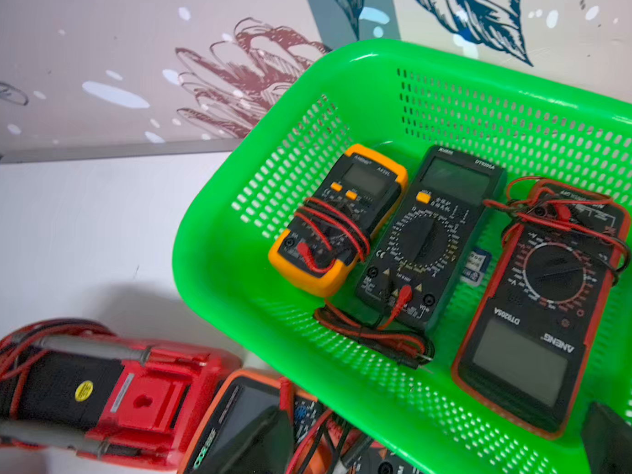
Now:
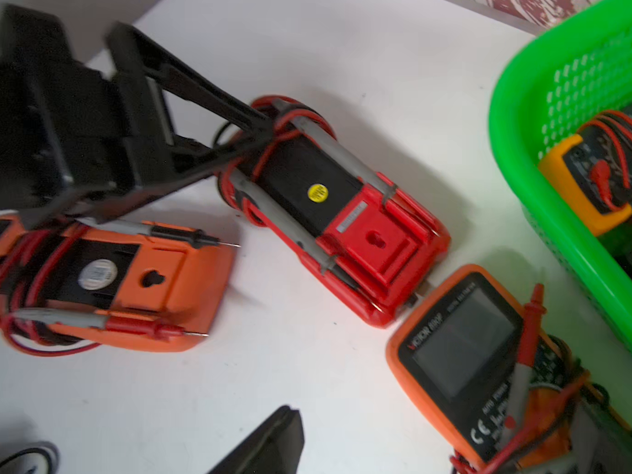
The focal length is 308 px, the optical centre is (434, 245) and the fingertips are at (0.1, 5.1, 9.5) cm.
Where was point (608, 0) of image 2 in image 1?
[260, 124]
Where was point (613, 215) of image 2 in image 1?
[329, 273]
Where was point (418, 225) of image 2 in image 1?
[181, 367]
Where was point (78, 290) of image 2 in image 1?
out of view
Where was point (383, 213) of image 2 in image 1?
[146, 375]
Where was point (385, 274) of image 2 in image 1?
[161, 423]
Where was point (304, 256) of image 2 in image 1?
[81, 454]
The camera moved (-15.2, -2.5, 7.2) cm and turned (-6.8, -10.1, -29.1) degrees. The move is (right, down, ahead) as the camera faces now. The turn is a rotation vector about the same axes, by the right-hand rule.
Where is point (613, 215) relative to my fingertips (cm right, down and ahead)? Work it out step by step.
In image 1: (329, 273)
Lens distortion: small
Corrected for the turn = (329, 273) rotated by (6.8, 10.1, 29.1) degrees = (393, 198)
Shift in x = 393 - 613 = -220 px
Pixels from centre = 393 - 434 = -41 px
Depth = (focal length * move right - pixels from centre * move ahead) / shift = (308 * (-15.2) - (-41) * 7.2) / (-220) = (-4681.6 - (-295.2)) / (-220) = -4386.4 / (-220) = 19.9 cm
Right of the camera = (x - centre x) * depth / focal length = (613 - 434) * 19.9 / 308 = 11.6 cm
Down from the camera = (y - centre y) * depth / focal length = (215 - 245) * 19.9 / 308 = -1.9 cm
Offset = (right, down, depth) - fingertips = (11.6, -1.9, 19.9) - (0.1, 5.1, 9.5) = (11.5, -7.0, 10.4) cm
Between the fingers? no
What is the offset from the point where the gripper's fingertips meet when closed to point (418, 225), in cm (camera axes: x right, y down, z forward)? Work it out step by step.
In image 1: (181, 367)
Lens distortion: small
Corrected for the turn = (181, 367) rotated by (6.8, 10.1, 29.1) degrees = (248, 210)
Shift in x = 248 - 418 = -170 px
Pixels from centre = 248 - 434 = -186 px
Depth = (focal length * move right - pixels from centre * move ahead) / shift = (308 * (-15.2) - (-186) * 7.2) / (-170) = (-4681.6 - (-1339.2)) / (-170) = -3342.4 / (-170) = 19.7 cm
Right of the camera = (x - centre x) * depth / focal length = (418 - 434) * 19.7 / 308 = -1.0 cm
Down from the camera = (y - centre y) * depth / focal length = (225 - 245) * 19.7 / 308 = -1.3 cm
Offset = (right, down, depth) - fingertips = (-1.0, -1.3, 19.7) - (0.1, 5.1, 9.5) = (-1.1, -6.4, 10.2) cm
Between the fingers? no
